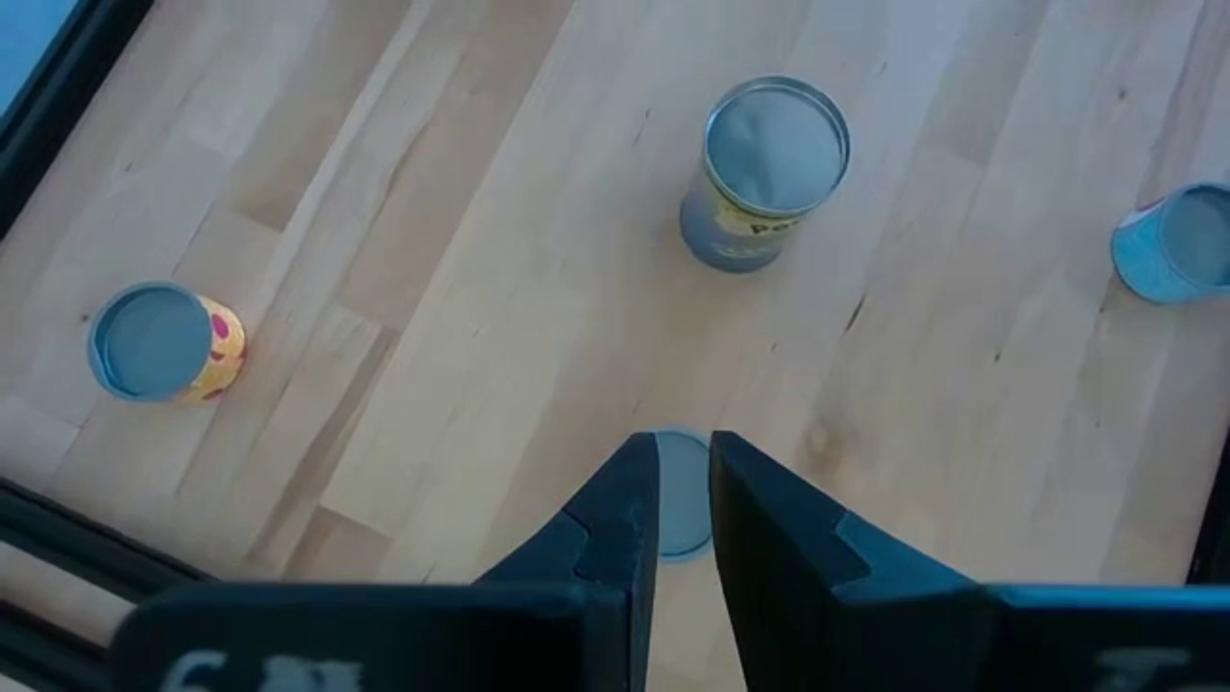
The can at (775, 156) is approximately 2 inches in width.
